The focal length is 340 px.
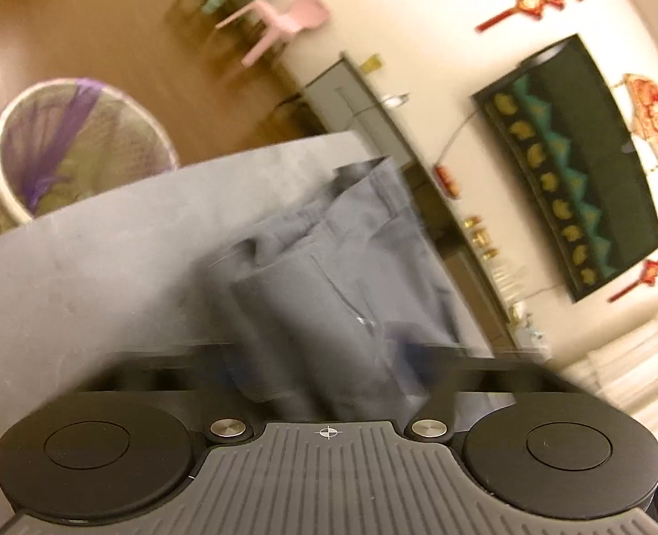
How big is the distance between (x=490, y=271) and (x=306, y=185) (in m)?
1.70

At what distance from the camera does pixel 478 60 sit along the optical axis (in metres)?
1.54

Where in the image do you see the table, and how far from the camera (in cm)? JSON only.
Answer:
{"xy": [97, 261], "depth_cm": 12.5}

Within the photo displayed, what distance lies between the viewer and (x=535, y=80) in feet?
4.54

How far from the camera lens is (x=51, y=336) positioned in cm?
9.5

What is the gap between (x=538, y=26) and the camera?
130.7cm

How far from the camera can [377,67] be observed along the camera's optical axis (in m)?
1.75

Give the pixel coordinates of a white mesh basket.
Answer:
(74, 146)

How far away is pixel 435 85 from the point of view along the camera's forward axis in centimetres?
169.0

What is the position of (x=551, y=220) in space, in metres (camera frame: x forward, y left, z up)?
(1.677, -1.323, 0.261)

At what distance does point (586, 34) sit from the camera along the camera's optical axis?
1.20 m

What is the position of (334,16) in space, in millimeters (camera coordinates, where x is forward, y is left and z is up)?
(1679, -25, 1554)

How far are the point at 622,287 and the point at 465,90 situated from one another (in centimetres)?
177.6

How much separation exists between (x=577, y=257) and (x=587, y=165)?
586 millimetres

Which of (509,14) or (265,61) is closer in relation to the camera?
(509,14)

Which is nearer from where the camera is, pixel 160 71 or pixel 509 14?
pixel 160 71

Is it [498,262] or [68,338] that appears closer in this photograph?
[68,338]

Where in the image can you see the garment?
(339,274)

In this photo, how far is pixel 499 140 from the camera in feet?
5.30

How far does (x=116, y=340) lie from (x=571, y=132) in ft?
6.90
